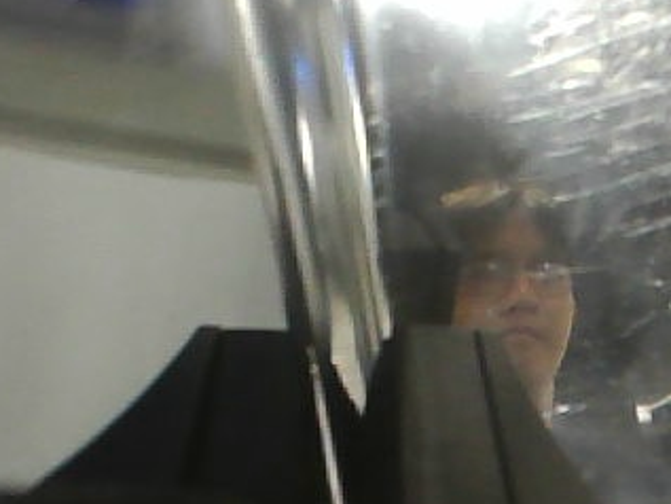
<question>Measure how far the point at (443, 70) and the point at (320, 26) are from each other. (in centimetres) Leave out the unit.</question>
<answer>1.8</answer>
<question>Could you estimate how far the point at (496, 5) is from the camera, in centimetres? Leave out the unit.</question>
<answer>13.8</answer>
<question>I'd like the distance from the camera to the point at (320, 26). (in centimetres) Leave out the unit.</question>
<answer>13.9</answer>
<question>Estimate the camera's range to the point at (555, 26). (in centimetres) Leave out the unit.</question>
<answer>13.9</answer>
<question>How far off is the point at (443, 70) from whoever took this picture, in centimetres? Leave out the unit.</question>
<answer>14.1</answer>
